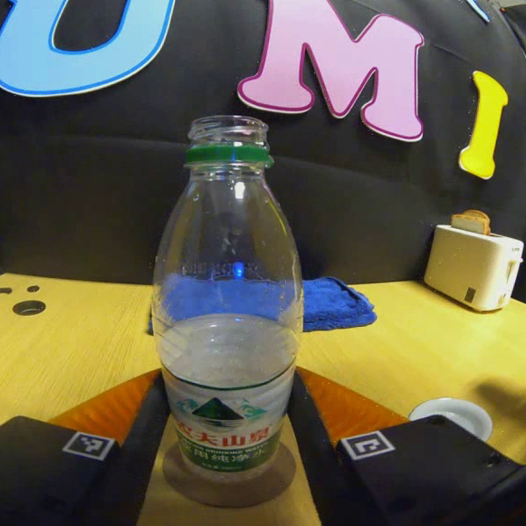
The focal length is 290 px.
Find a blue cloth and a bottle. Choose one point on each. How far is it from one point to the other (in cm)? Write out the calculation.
Blue cloth: pixel (339, 309), depth ≈ 39.0 cm
Bottle: pixel (226, 275), depth ≈ 9.2 cm
Difference across the image ≈ 20.1 cm
Depth difference = 39.0 - 9.2 = 29.8 cm
Distance = √(difference across the image² + depth difference²) = √(20.1² + 29.8²) = 35.9 cm
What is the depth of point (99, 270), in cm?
42.9
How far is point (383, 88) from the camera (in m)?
0.354
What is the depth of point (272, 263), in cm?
9.6
